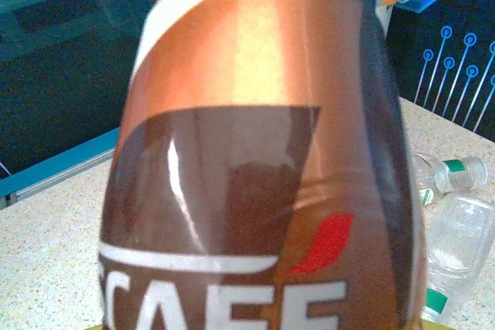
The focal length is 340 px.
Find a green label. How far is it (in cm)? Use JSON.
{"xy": [456, 165], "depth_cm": 40.7}
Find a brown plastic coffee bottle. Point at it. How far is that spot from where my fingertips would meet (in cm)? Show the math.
Where the fingertips would meet: pixel (259, 326), depth ≈ 9.3 cm
Brown plastic coffee bottle: pixel (262, 273), depth ≈ 4.8 cm
Ahead = object depth - fingertip depth = 4.8 - 9.3 = -4.5 cm
Right of the fingertips ≈ 0.0 cm
Down from the fingertips ≈ -2.4 cm
Total distance = sqrt(ahead^2 + right^2 + down^2) = sqrt((-4.5)^2 + 0.0^2 + (-2.4)^2) = 5.1 cm
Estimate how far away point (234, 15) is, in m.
0.050
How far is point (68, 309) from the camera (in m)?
0.397
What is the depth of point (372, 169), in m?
0.053
